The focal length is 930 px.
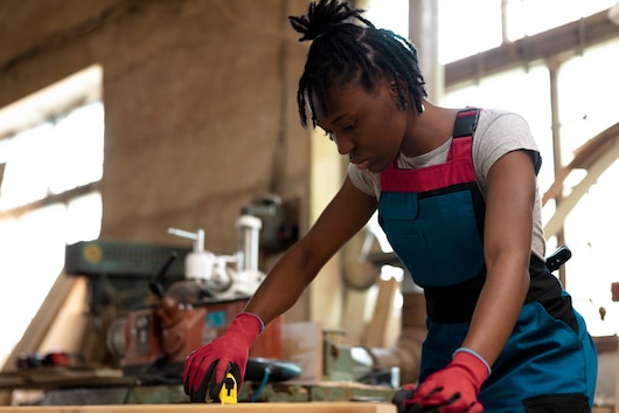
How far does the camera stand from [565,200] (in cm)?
292

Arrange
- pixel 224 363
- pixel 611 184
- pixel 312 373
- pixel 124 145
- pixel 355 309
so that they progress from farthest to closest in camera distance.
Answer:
pixel 124 145 → pixel 355 309 → pixel 611 184 → pixel 312 373 → pixel 224 363

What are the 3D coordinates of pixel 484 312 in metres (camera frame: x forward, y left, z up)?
(1.25, -0.23, -0.14)

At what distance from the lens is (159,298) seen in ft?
9.89

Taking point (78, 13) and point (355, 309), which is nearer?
point (355, 309)

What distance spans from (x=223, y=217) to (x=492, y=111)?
10.4 ft

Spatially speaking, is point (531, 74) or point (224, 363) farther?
point (531, 74)

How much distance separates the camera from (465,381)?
113 centimetres

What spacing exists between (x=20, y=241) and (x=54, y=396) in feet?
11.4

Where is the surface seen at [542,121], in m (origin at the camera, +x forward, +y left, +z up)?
(3.58, -0.89, 0.33)

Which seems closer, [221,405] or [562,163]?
[221,405]

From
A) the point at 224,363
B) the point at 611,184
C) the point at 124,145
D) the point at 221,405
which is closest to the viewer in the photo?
the point at 221,405

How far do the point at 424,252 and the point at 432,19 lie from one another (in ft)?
7.46

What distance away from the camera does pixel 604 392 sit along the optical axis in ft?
9.54

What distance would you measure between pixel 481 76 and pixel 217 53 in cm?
155

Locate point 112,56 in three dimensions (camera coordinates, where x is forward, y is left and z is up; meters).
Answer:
(5.54, 1.17, 0.89)

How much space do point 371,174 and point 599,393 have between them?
161 centimetres

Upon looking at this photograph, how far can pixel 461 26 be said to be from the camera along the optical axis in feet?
13.2

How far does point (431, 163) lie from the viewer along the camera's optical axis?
4.96ft

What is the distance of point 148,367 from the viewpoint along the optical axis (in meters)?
2.88

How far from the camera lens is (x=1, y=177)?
4067mm

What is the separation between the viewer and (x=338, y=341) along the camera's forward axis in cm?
324

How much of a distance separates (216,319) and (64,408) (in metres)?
1.58
